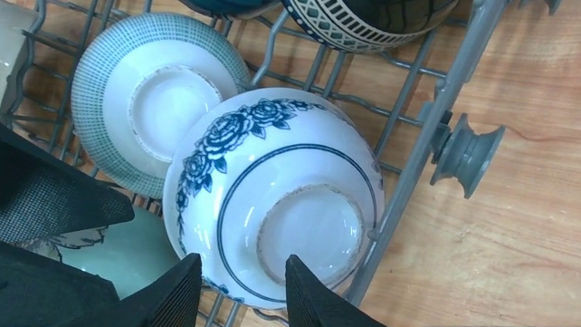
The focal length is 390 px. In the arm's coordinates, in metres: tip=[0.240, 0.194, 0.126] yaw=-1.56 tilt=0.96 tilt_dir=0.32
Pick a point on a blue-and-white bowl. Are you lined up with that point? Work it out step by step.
Blue-and-white bowl: at (273, 191)
Spot straight below the gripper: (255, 260)
Offset right in the image ≈ 0.009 m
Offset up in the image ≈ 0.028 m
Image right, in the arm's axes = (cos(yaw), sin(yaw)) = (cos(-1.56), sin(-1.56)) = (0.011, -1.000)
Image up, in the arm's axes = (-sin(yaw), cos(yaw)) = (1.000, 0.011)
Move = offset right * image right + offset up * image up = 0.009 * (0.011, -1.000) + 0.028 * (1.000, 0.011) = (0.028, -0.009) m
New position = tip + move = (0.240, 0.194) + (0.028, -0.009) = (0.268, 0.185) m
Distance to move = sqrt(0.028^2 + (-0.009)^2) = 0.029 m
Lined up (within 0.02 m)? 0.029 >= 0.02, so no
